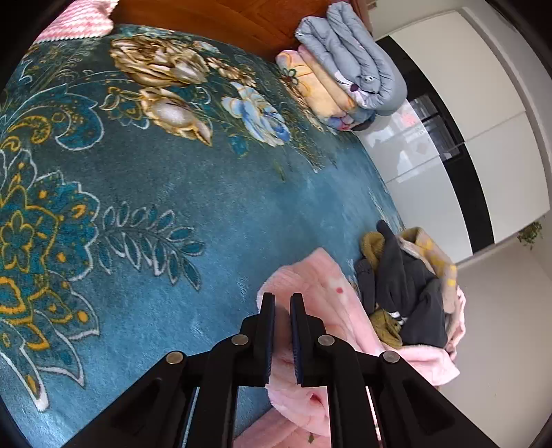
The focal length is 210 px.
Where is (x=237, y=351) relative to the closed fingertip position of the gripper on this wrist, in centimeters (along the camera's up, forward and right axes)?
(-0.5, -6.2, -1.5)

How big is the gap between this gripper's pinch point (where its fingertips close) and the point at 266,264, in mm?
110

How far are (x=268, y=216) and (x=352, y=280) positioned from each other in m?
0.223

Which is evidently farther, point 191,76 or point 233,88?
point 233,88

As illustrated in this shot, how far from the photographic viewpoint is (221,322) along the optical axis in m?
0.168

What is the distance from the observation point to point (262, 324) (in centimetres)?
8.9

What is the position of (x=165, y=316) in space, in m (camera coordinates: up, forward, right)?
(-0.055, 0.134, -0.084)

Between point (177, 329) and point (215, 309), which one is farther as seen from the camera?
point (215, 309)

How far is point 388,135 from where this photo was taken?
1382 millimetres

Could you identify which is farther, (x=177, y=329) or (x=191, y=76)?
(x=191, y=76)

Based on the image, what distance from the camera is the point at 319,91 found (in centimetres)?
66.1

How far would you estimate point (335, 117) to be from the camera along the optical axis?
74.8cm

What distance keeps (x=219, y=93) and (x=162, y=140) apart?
20.1 centimetres

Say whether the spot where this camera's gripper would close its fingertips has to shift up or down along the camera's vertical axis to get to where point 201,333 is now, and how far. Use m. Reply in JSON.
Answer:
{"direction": "down", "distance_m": 0.038}

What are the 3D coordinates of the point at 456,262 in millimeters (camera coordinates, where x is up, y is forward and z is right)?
(-196, 1534, 1733)

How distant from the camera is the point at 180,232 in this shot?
0.568ft

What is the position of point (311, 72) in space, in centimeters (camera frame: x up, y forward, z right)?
(67.1, 63.4, 12.7)

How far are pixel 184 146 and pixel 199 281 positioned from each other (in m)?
0.157

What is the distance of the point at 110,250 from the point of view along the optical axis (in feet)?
0.389

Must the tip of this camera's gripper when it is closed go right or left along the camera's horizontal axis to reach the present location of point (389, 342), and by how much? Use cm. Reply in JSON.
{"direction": "right", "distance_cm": 18.7}

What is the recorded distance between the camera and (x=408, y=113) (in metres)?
1.213

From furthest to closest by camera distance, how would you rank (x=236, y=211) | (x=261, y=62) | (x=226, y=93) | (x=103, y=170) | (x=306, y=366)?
(x=261, y=62) → (x=226, y=93) → (x=236, y=211) → (x=103, y=170) → (x=306, y=366)

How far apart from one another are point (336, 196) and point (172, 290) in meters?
0.445

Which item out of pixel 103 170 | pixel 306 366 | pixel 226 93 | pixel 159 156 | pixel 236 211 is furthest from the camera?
pixel 226 93

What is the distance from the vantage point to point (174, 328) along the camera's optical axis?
0.136m

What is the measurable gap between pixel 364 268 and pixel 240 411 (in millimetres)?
357

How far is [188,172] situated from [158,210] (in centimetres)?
6.2
